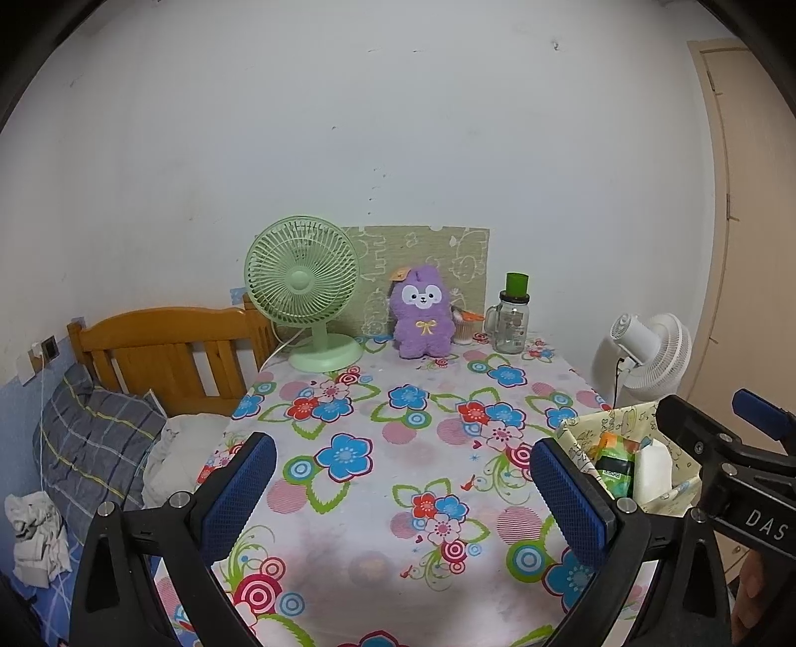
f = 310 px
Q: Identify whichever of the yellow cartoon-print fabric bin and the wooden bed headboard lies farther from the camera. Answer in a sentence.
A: Between the yellow cartoon-print fabric bin and the wooden bed headboard, the one lying at greater depth is the wooden bed headboard.
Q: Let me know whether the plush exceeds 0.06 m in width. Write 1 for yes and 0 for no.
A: 1
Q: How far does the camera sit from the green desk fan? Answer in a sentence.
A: Looking through the camera, the green desk fan is about 0.498 m away.
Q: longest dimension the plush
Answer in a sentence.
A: Based on the photo, the length of the plush is estimated at 0.215 m.
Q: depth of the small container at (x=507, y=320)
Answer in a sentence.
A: The small container at (x=507, y=320) appears at a camera distance of 0.677 m.
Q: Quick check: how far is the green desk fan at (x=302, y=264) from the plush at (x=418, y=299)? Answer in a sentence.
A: The real-world distance between the green desk fan at (x=302, y=264) and the plush at (x=418, y=299) is approximately 0.282 m.
